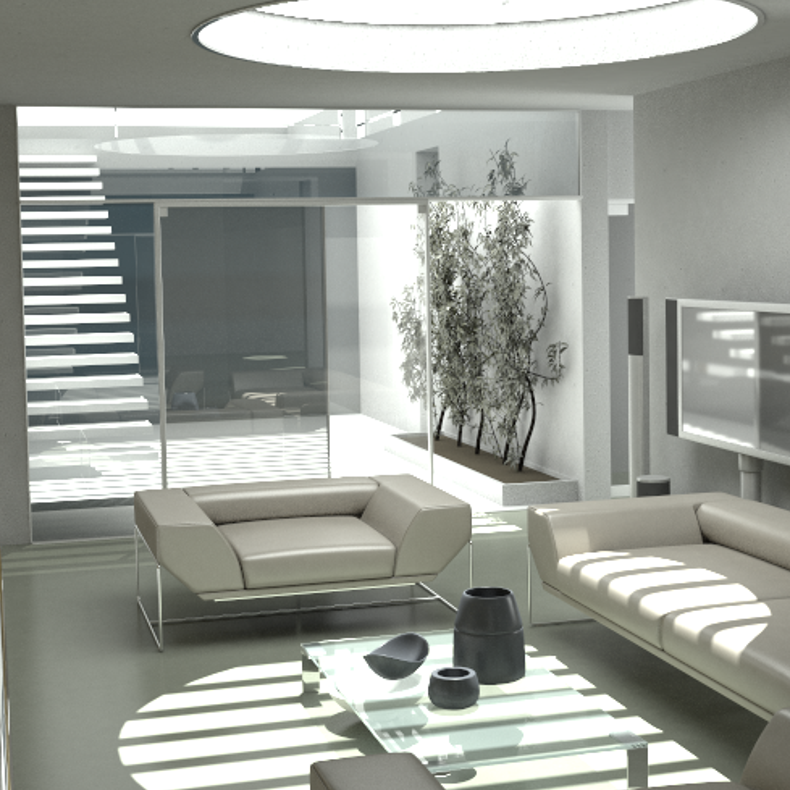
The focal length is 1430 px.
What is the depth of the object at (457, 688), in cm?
490.6
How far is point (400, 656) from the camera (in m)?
5.189
